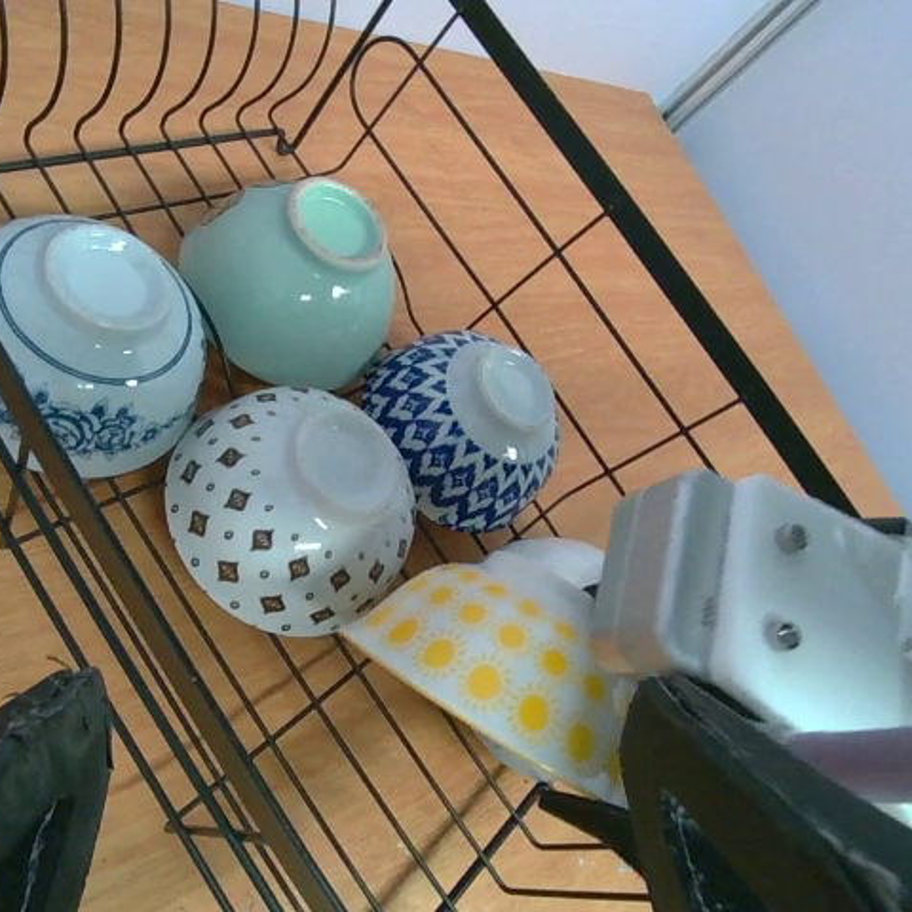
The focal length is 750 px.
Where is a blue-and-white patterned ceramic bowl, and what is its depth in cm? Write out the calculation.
Position in the image: (462, 399)
Opposite edges: (424, 337), (521, 509)
Size in the image = √((521 − 424)² + (509 − 337)²) = 197 px
Real size ≈ 10.2 cm
Depth = focal length × real size ÷ size in the image = 750 × 10.2 ÷ 197 = 38.8 cm
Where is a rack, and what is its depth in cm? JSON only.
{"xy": [310, 787], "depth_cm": 31.8}
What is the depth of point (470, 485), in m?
0.367
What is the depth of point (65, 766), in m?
0.082
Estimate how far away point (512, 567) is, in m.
0.262
